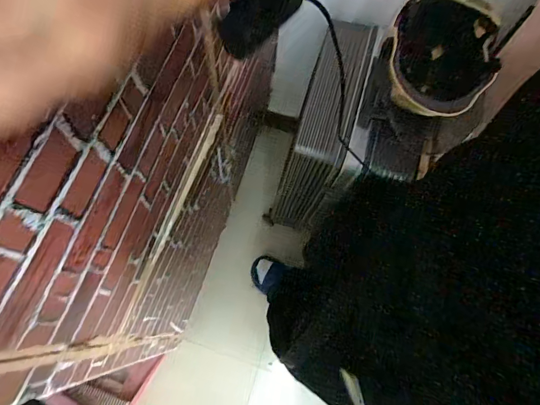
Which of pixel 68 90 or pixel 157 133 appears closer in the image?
pixel 68 90

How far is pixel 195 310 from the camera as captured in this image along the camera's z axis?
1.34 metres

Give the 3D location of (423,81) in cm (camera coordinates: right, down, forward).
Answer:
(35.1, -28.0, 82.4)

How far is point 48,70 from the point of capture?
141 mm

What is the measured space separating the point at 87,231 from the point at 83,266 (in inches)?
1.47

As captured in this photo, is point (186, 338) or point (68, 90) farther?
point (186, 338)

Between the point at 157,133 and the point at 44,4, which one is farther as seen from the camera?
the point at 157,133

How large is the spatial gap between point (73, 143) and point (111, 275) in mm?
205

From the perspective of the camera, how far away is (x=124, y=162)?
14.10 inches

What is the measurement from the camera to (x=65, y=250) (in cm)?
29.9

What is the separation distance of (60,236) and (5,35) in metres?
0.20

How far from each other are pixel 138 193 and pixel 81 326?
0.506ft

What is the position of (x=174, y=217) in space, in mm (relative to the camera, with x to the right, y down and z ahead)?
(-157, 24, 577)

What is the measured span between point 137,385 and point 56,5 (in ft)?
4.02

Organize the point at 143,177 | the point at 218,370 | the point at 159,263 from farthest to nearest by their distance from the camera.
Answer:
1. the point at 218,370
2. the point at 159,263
3. the point at 143,177

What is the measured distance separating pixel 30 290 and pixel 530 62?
0.83 metres

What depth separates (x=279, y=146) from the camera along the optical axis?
142.7cm

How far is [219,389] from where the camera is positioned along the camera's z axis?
124.4cm

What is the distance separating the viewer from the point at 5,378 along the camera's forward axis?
283mm

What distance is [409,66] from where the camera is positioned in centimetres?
81.2

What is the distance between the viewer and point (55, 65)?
143 millimetres

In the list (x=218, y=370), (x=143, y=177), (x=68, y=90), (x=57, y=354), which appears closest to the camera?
(x=68, y=90)

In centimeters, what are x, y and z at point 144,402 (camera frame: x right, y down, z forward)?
(-41.3, 65.2, 118.2)
